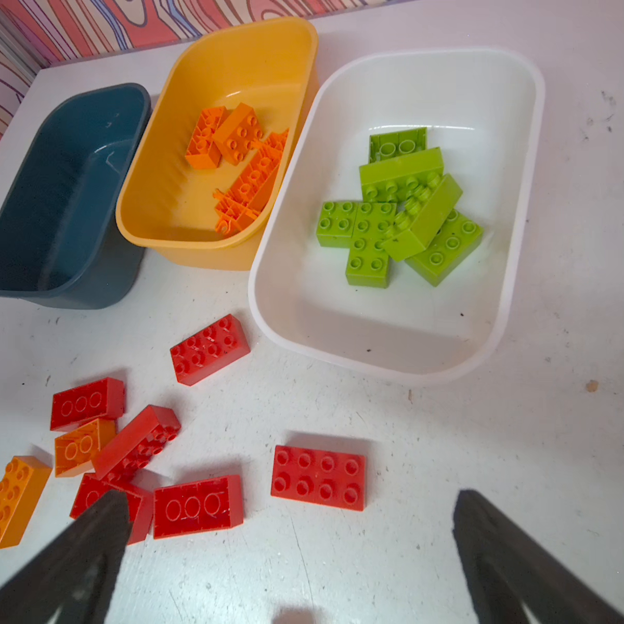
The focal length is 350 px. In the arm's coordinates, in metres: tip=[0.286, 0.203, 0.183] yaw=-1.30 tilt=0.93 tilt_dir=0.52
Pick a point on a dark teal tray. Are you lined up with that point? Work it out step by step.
Dark teal tray: pixel (58, 258)
Where the gripper would land if it went straight down: (358, 490)
Gap right in the image ~ -0.341 m
Gap up in the image ~ 0.237 m
Image right, in the arm's axes = (cos(yaw), sin(yaw)) = (cos(-1.30), sin(-1.30)) = (0.267, -0.964)
Image up, in the arm's axes = (-sin(yaw), cos(yaw)) = (0.964, 0.267)
Move = gap right * image right + gap up * image up = -0.341 * (0.267, -0.964) + 0.237 * (0.964, 0.267) = (0.137, 0.392) m
Target = tip + move = (0.286, 0.203) + (0.137, 0.392) = (0.423, 0.595) m
Distance to move = sqrt(0.137**2 + 0.392**2) = 0.415 m
Lined up (within 0.02 m)? 0.415 >= 0.02, so no
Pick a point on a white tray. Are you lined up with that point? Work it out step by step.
White tray: pixel (415, 334)
Where the gripper would land if it went straight down: (358, 490)
Gap right in the image ~ 0.050 m
Gap up in the image ~ 0.099 m
Image right, in the arm's axes = (cos(yaw), sin(yaw)) = (cos(-1.30), sin(-1.30)) = (0.267, -0.964)
Image up, in the arm's axes = (-sin(yaw), cos(yaw)) = (0.964, 0.267)
Move = gap right * image right + gap up * image up = 0.050 * (0.267, -0.964) + 0.099 * (0.964, 0.267) = (0.109, -0.022) m
Target = tip + move = (0.286, 0.203) + (0.109, -0.022) = (0.395, 0.181) m
Distance to move = sqrt(0.109**2 + (-0.022)**2) = 0.111 m
Lined up (within 0.02 m)? 0.111 >= 0.02, so no
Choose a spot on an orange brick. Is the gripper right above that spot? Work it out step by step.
Orange brick: pixel (2, 525)
Where the gripper would land if it went straight down: (358, 490)
Gap right in the image ~ -0.308 m
Gap up in the image ~ -0.026 m
Image right, in the arm's axes = (cos(yaw), sin(yaw)) = (cos(-1.30), sin(-1.30)) = (0.267, -0.964)
Image up, in the arm's axes = (-sin(yaw), cos(yaw)) = (0.964, 0.267)
Move = gap right * image right + gap up * image up = -0.308 * (0.267, -0.964) + (-0.026) * (0.964, 0.267) = (-0.107, 0.290) m
Target = tip + move = (0.286, 0.203) + (-0.107, 0.290) = (0.179, 0.493) m
Distance to move = sqrt((-0.107)**2 + 0.290**2) = 0.309 m
Lined up (within 0.02 m)? 0.309 >= 0.02, so no
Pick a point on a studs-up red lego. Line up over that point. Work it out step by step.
Studs-up red lego: pixel (322, 477)
Where the gripper would land if it went straight down: (358, 490)
Gap right in the image ~ -0.024 m
Gap up in the image ~ 0.008 m
Image right, in the arm's axes = (cos(yaw), sin(yaw)) = (cos(-1.30), sin(-1.30)) = (0.267, -0.964)
Image up, in the arm's axes = (-sin(yaw), cos(yaw)) = (0.964, 0.267)
Move = gap right * image right + gap up * image up = -0.024 * (0.267, -0.964) + 0.008 * (0.964, 0.267) = (0.001, 0.025) m
Target = tip + move = (0.286, 0.203) + (0.001, 0.025) = (0.287, 0.228) m
Distance to move = sqrt(0.001**2 + 0.025**2) = 0.025 m
Lined up to begin with (within 0.02 m)? 0.025 >= 0.02, so no
